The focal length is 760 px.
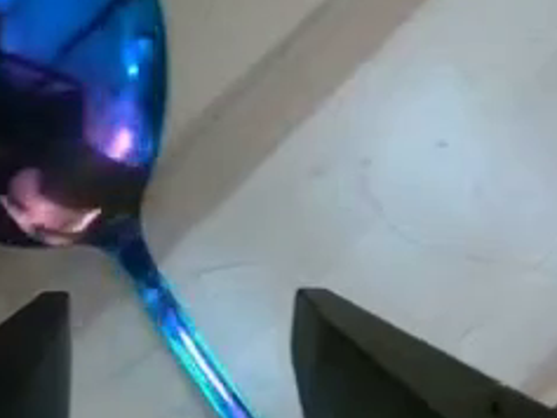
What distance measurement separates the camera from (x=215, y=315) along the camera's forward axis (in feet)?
0.449

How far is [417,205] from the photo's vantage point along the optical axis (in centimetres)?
15.8

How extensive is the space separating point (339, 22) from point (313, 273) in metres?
0.047

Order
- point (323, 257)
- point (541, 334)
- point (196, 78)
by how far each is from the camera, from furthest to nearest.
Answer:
point (541, 334)
point (323, 257)
point (196, 78)

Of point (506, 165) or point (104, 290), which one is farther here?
point (506, 165)

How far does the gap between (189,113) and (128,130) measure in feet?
0.101

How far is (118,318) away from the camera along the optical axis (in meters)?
0.124

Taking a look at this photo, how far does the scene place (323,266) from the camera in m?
0.149

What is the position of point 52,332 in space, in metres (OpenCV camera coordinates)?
(-0.026, 0.015, 0.086)

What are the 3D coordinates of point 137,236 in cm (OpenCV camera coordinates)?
(-2.2, 0.4, 11.6)

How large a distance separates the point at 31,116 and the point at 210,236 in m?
0.053

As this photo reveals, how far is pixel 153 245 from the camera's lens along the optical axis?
123mm

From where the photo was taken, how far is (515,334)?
0.200 m

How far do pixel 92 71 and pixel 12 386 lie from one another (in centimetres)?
3.5

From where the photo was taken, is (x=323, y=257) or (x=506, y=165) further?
(x=506, y=165)

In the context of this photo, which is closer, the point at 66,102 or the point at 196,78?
the point at 66,102

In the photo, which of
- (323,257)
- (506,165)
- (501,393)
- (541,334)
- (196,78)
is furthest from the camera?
(541,334)

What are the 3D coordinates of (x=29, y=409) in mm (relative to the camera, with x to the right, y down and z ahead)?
(-24, 20, 72)

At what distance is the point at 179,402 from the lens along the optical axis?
0.461ft

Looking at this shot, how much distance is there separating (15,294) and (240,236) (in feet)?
0.134

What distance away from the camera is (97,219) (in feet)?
0.297

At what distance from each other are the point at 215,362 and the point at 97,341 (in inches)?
0.99

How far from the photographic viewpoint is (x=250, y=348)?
14.6 centimetres
